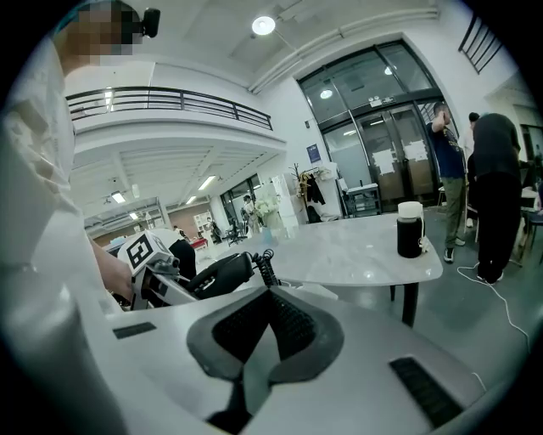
Depth-wise, which is further back, pixel (163, 168) or pixel (263, 106)? Answer in JSON.
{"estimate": "pixel (263, 106)"}
How much is the distance from pixel (297, 190) to pixel (163, 168) (metres)? Roughly is fine. Answer in JSON.
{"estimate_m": 3.3}
If I'm looking through this camera, how far away is pixel (284, 156) (metres)? Roughly is fine. Answer in JSON.
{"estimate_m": 3.5}
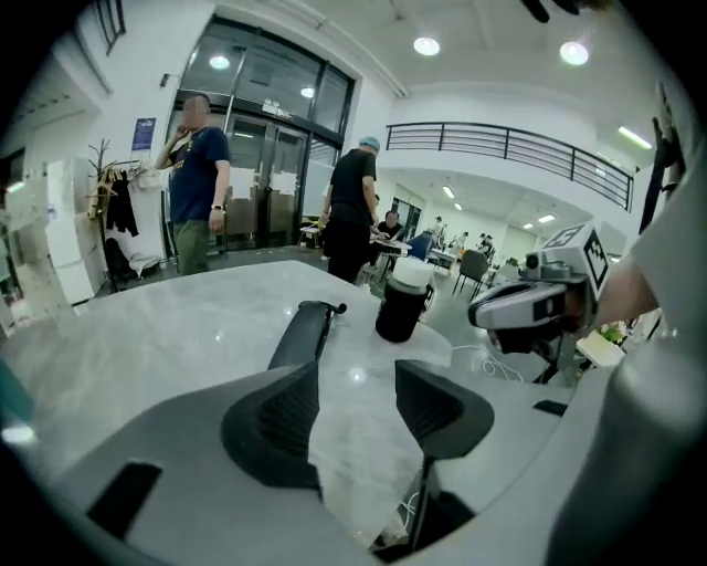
Depth-wise, which is further back, the jar @ (401, 302) or pixel (280, 238)? Answer in JSON.
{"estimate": "pixel (280, 238)"}
How much is the distance from pixel (229, 325) to the jar @ (401, 302) (metres)? Roughly is fine. Answer in JSON.
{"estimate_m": 0.3}
If I'm looking through this camera, how far away is pixel (476, 188) (metres)? Roughly is fine. Answer in JSON.
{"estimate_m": 3.3}
